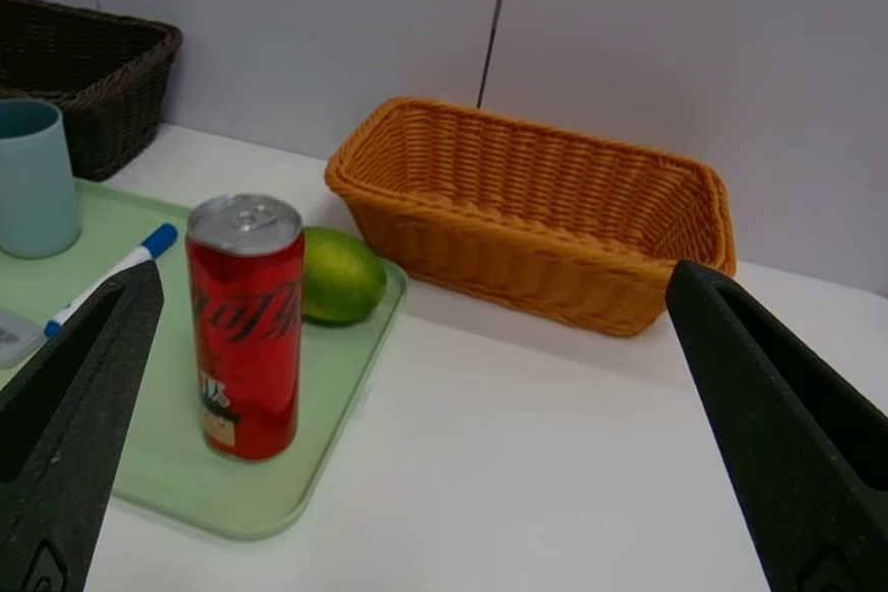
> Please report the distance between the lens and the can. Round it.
Estimated at 31 centimeters.
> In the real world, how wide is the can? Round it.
Roughly 5 centimeters.
